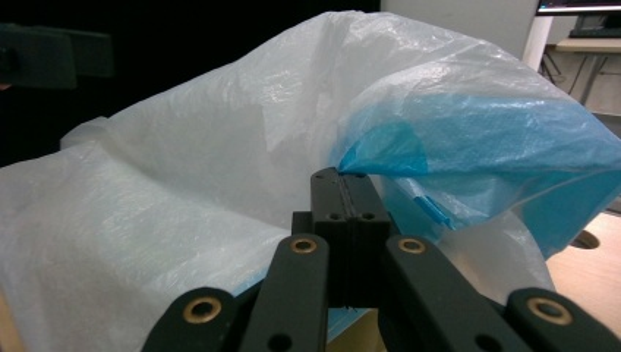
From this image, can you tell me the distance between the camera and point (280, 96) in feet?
0.513

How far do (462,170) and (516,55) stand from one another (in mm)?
1758

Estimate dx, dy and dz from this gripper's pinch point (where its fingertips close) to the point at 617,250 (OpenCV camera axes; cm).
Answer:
(36.6, 8.4, 27.4)

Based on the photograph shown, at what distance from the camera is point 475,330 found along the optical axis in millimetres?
48

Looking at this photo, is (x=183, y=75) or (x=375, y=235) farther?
(x=183, y=75)

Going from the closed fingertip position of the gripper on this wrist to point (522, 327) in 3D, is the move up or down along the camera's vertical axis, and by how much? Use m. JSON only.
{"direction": "down", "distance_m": 0.019}

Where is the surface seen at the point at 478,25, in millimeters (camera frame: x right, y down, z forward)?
(811, -721, 1524)

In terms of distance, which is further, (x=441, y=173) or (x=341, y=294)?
(x=441, y=173)

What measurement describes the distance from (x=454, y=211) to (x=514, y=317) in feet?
0.177

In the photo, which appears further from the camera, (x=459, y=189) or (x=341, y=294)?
(x=459, y=189)

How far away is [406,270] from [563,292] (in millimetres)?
385

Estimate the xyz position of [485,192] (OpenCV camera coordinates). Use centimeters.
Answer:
(5.8, 0.6, 10.5)

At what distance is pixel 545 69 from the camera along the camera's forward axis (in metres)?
3.315

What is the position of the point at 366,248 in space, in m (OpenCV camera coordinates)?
(0.014, 0.019, 0.081)

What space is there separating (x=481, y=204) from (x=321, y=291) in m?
0.073

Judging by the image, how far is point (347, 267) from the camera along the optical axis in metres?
0.082

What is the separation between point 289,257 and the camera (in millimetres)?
66

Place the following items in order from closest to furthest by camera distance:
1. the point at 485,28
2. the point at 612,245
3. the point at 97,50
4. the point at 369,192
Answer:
1. the point at 369,192
2. the point at 97,50
3. the point at 612,245
4. the point at 485,28

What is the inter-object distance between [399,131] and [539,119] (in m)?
0.044

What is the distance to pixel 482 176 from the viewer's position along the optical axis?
10.6 cm

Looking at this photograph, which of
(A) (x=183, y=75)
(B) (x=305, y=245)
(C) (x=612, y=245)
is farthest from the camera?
(A) (x=183, y=75)

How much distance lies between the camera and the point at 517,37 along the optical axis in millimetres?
1458

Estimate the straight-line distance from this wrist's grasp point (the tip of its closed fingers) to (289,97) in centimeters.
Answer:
6.5

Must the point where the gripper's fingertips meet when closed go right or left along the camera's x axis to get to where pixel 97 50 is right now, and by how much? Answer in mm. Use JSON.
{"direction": "left", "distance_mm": 134}

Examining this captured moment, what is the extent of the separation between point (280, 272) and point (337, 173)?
63 millimetres

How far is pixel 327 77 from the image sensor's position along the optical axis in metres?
0.158

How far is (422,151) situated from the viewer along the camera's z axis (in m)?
0.109
